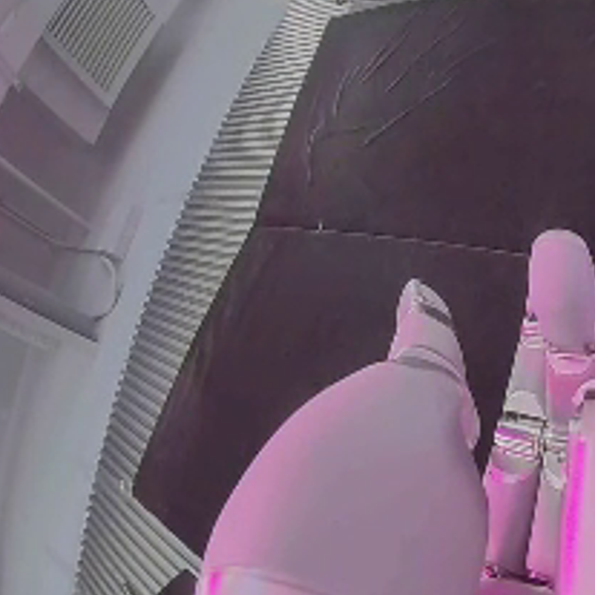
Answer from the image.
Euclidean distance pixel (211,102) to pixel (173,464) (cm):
144
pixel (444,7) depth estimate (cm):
120
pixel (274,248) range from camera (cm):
127
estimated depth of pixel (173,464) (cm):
126
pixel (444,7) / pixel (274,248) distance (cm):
90
